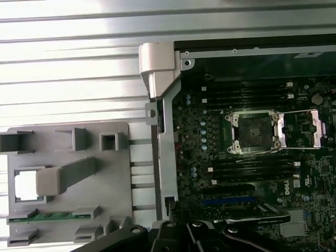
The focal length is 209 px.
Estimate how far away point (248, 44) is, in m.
0.215
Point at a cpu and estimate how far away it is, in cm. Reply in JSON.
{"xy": [26, 186], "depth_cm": 35.3}
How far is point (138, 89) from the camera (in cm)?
38.2
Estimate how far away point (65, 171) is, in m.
0.250
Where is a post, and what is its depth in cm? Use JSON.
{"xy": [65, 175], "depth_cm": 24.9}
